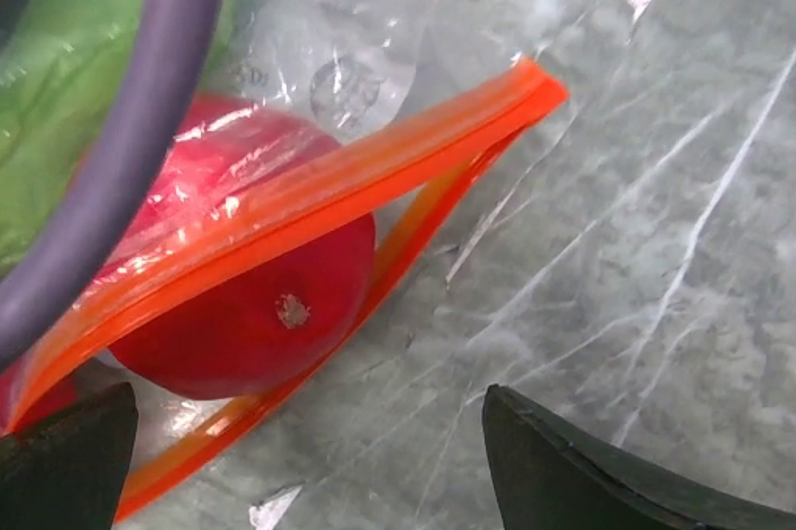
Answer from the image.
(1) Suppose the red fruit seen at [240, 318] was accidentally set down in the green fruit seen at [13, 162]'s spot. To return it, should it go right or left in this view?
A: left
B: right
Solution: B
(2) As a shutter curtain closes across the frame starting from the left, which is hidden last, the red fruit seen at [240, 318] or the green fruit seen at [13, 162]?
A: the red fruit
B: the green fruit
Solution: A
